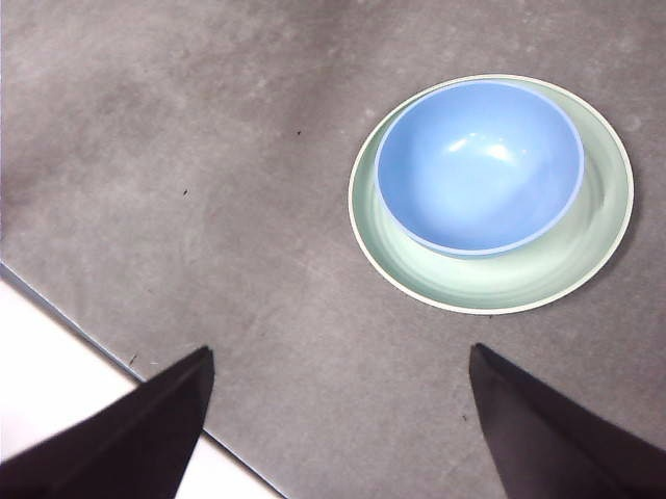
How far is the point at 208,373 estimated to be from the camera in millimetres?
119

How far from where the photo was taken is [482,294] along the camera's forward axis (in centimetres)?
33.6

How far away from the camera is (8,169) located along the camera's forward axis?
52.2 centimetres

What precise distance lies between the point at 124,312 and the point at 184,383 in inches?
13.69

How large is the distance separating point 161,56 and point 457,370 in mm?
461

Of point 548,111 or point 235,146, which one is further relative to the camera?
point 235,146

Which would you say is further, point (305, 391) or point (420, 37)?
point (420, 37)

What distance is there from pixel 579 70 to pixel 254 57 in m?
0.311

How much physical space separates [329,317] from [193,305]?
0.397 feet

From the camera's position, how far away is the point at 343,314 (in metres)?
0.362

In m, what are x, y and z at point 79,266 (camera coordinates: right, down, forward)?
(-0.246, 0.018, 0.444)

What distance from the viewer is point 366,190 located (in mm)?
387

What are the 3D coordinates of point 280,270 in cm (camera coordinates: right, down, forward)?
(-5.1, 1.9, 39.1)

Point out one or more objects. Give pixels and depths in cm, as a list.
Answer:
- pale floor (63, 364): 40.6 cm
- plate (520, 281): 33.4 cm
- bowl (479, 166): 38.1 cm

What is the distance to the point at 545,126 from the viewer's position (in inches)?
13.34

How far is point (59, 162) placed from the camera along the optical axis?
1.660 ft

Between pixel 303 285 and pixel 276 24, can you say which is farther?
pixel 276 24

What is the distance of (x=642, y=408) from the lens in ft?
0.954
